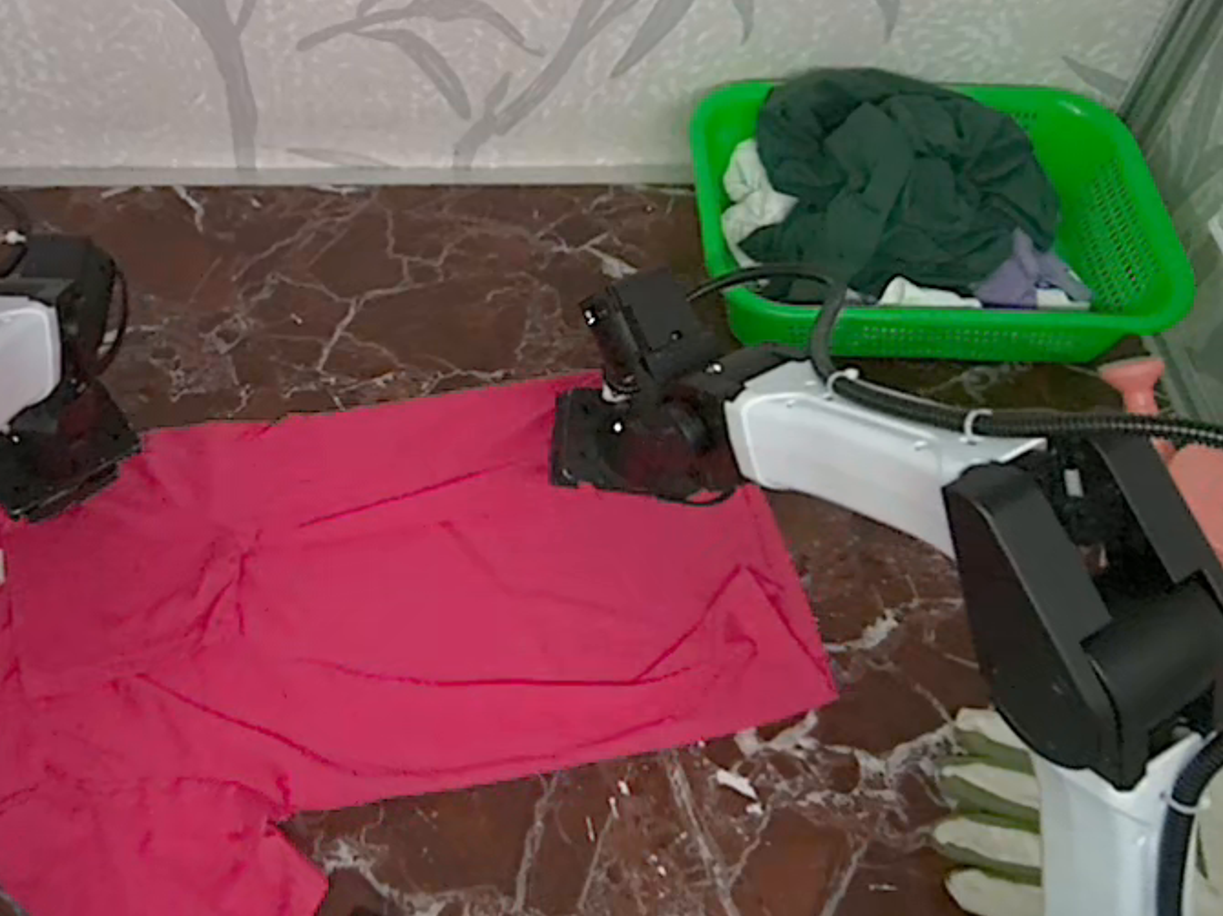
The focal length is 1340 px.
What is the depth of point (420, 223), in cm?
121.5
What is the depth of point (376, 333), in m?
1.141
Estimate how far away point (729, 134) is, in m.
1.188
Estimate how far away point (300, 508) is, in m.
1.014
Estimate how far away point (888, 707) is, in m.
0.922
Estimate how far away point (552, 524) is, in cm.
101.5
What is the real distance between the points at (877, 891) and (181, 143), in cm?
83.7
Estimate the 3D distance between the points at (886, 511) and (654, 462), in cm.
22.0
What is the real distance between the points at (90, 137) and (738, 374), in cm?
72.2
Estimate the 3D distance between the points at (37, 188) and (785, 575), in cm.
74.5
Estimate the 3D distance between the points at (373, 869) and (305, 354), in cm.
42.1
